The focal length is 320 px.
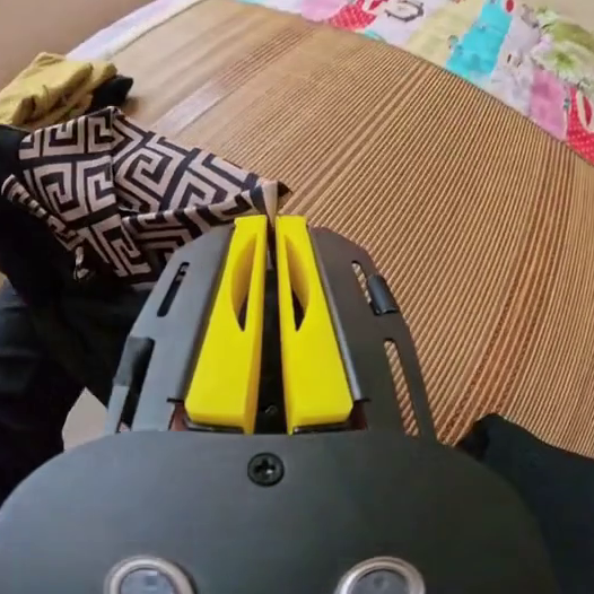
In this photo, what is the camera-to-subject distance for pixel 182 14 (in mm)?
710

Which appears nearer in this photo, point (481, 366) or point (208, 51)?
point (481, 366)

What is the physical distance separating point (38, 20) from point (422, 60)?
5.174ft

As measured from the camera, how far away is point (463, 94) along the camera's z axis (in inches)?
23.28

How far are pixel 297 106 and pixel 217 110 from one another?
173mm

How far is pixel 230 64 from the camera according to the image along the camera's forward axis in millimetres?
618

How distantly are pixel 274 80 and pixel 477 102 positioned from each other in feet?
1.586

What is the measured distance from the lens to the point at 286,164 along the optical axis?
1.743 feet

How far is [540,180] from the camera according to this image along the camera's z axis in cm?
53.1

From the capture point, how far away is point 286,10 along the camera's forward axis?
2.279 ft

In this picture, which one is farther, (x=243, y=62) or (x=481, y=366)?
(x=243, y=62)

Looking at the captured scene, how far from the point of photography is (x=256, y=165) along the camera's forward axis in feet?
1.739

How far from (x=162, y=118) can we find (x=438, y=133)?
23.46 inches

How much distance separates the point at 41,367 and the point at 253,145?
586 mm

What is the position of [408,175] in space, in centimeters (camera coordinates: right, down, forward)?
(20.6, -21.0, 52.7)

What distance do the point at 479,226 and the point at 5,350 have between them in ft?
2.883

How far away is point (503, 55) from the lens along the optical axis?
2.146 ft

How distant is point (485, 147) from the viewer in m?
0.550

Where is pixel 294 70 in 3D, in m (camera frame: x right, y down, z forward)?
(0.004, -0.515, 0.607)

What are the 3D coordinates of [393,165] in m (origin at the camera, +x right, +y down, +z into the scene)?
(0.182, -0.232, 0.533)

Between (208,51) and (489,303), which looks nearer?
(489,303)
